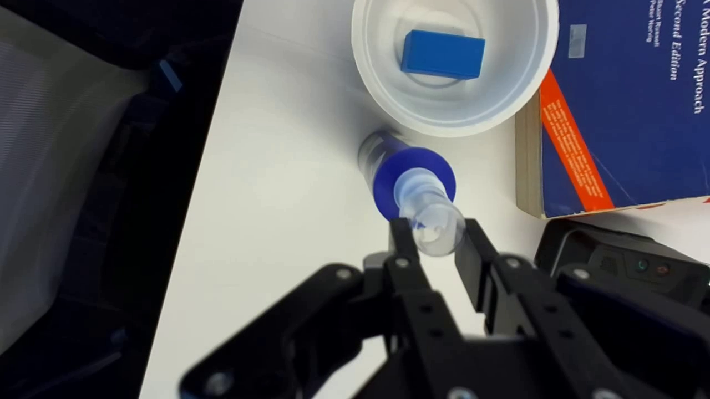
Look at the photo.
gripper opening for the blue block: 0.032m.
approx. length of the blue block: 0.063m.
the white bowl at <445, 107> distance from the thick blue book at <612, 125>: 0.141m.
